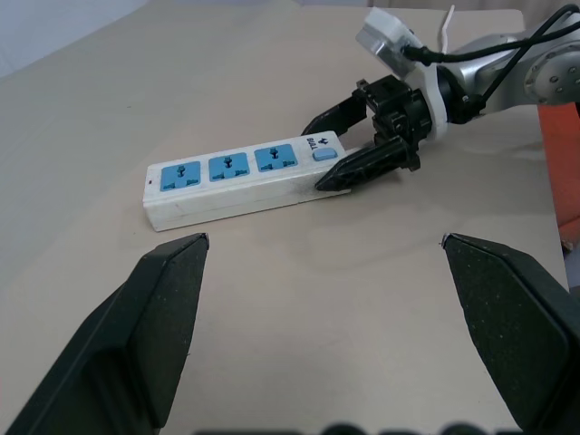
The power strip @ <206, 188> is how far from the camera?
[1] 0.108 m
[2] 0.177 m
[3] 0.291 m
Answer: 3
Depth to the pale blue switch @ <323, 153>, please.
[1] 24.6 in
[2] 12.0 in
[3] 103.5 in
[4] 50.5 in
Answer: 2
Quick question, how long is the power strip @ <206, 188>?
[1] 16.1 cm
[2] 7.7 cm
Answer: 1
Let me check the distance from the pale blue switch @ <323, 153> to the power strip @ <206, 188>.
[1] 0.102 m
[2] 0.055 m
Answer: 1
